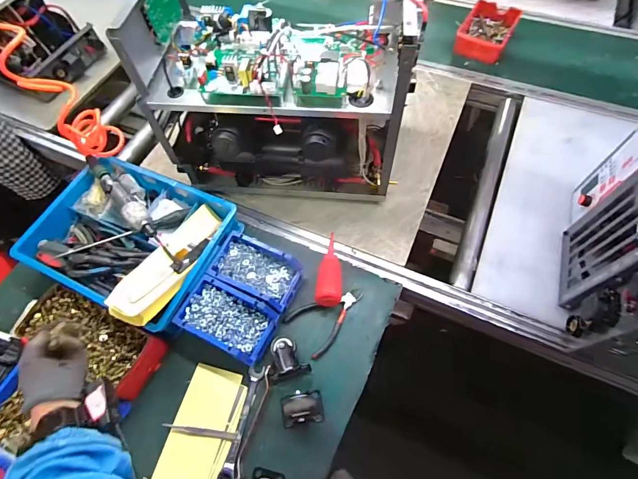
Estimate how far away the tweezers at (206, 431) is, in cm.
60.9
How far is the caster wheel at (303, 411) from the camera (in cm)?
59.5
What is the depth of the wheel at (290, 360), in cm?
64.2
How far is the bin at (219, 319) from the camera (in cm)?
66.5
